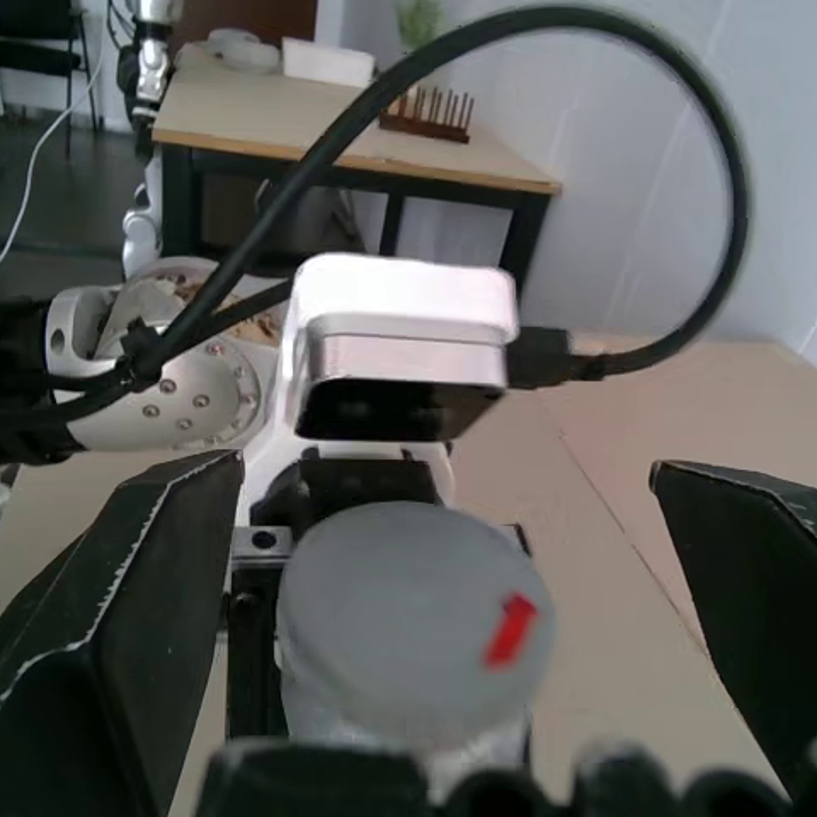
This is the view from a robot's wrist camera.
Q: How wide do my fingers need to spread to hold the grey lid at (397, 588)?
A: 0.045m or so.
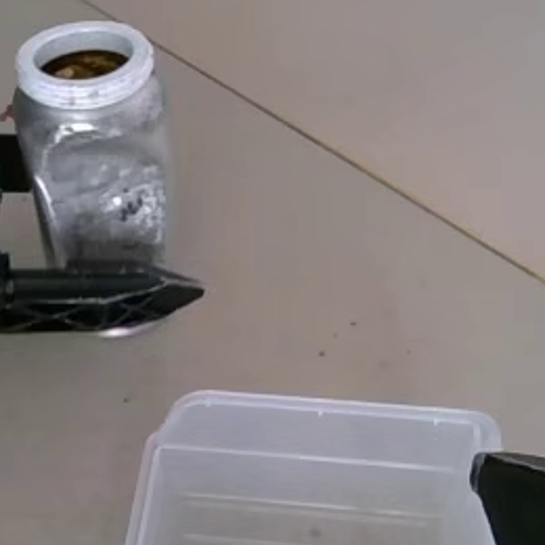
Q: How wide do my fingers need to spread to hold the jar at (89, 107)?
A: 0.051m or so.
